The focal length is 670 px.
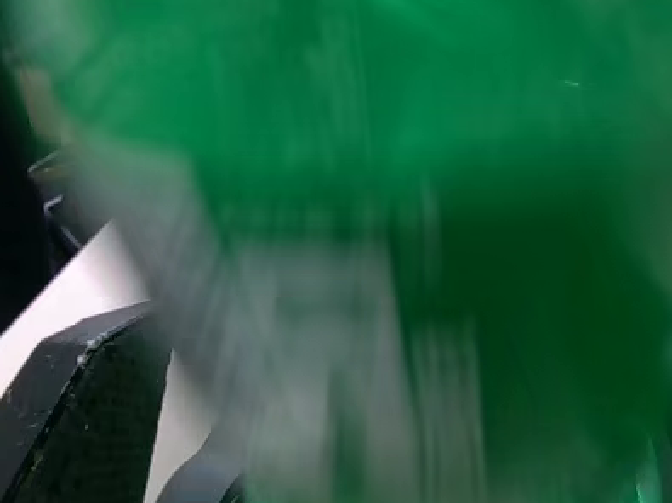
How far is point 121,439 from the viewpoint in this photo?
0.078 m

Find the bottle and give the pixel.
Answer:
(398, 118)

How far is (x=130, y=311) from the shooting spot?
0.294 feet

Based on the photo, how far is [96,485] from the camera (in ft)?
0.234

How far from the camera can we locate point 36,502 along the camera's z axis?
6.0cm

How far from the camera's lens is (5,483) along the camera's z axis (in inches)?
2.29

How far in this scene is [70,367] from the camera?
7.1 cm

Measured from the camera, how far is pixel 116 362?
0.078 m
